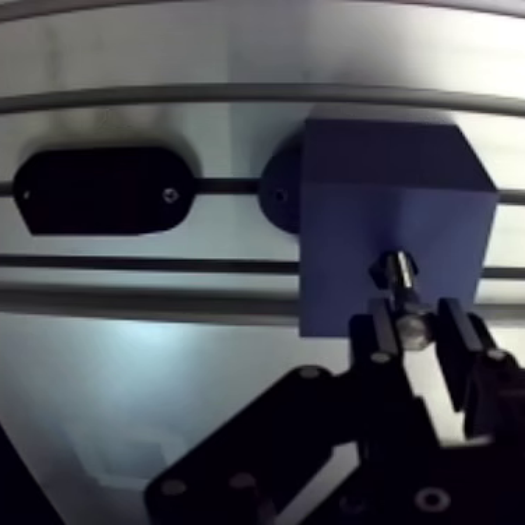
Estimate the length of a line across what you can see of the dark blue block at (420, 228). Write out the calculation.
Real span ≈ 7.3 cm
Endpoints: (300, 228), (489, 228)
Apparent span = 489 - 300 = 189 px
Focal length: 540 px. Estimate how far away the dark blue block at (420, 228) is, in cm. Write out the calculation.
Distance = focal length · real span / apparent span = 540 · 7.3 / 189 = 20.9 cm
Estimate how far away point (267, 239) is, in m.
0.287
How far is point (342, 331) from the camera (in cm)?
23.0
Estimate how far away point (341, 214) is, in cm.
19.8
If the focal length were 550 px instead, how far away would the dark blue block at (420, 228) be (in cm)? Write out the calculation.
Distance = focal length · real span / apparent span = 550 · 7.3 / 189 = 21.2 cm
